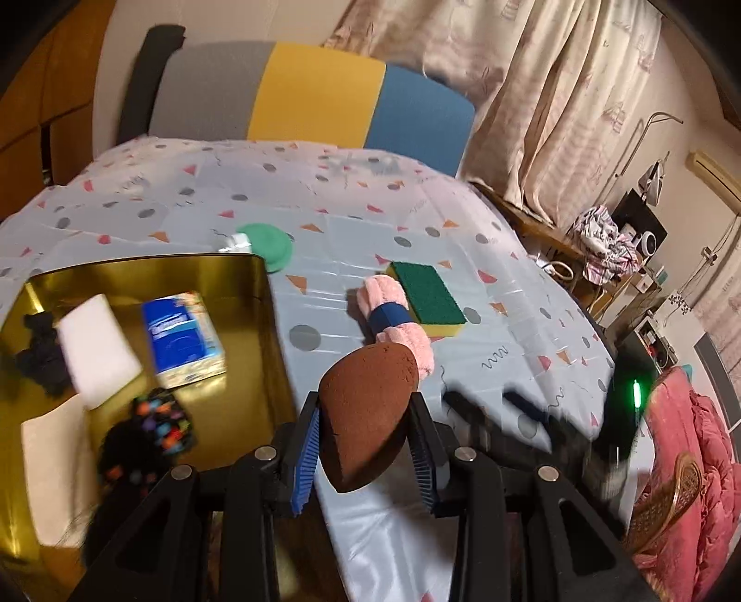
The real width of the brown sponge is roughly 32 mm.
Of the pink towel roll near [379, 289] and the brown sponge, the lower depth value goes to the brown sponge.
